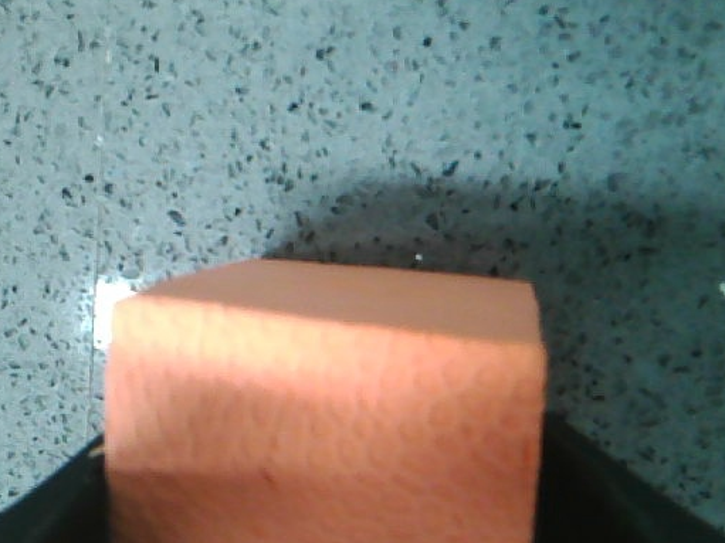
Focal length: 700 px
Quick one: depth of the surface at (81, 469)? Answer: 94 mm
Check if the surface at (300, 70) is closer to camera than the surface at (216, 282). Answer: nope
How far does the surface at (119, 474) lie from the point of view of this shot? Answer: 96 mm
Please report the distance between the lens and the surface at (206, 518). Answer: 94 mm
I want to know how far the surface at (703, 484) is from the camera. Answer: 147 mm
